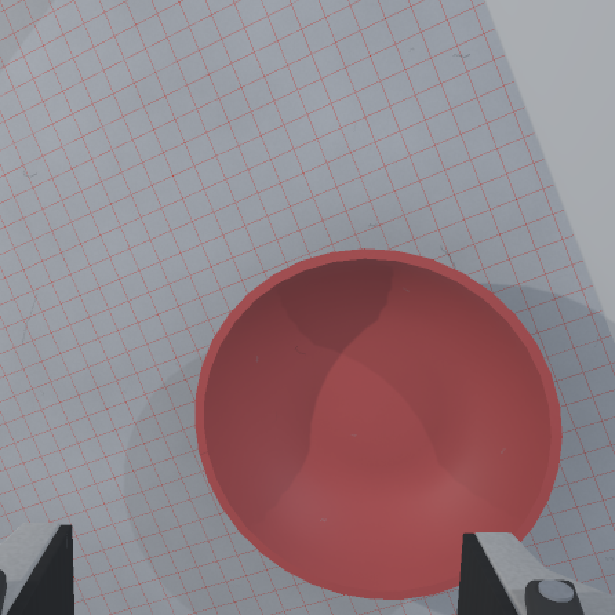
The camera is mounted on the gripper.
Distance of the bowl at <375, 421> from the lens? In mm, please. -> In camera coordinates, the bowl at <375, 421> has a depth of 245 mm.
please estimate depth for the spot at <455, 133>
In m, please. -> Looking through the camera, the spot at <455, 133> is about 0.227 m away.
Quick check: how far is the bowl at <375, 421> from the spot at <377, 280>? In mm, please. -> The distance separating the bowl at <375, 421> and the spot at <377, 280> is roughly 51 mm.
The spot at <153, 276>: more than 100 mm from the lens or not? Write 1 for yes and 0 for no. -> 1
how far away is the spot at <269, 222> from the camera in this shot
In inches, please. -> The distance between the lens and the spot at <269, 222> is 9.6 in.
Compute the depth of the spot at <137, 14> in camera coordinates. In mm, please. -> Along the camera's viewing axis, the spot at <137, 14> is 238 mm out.
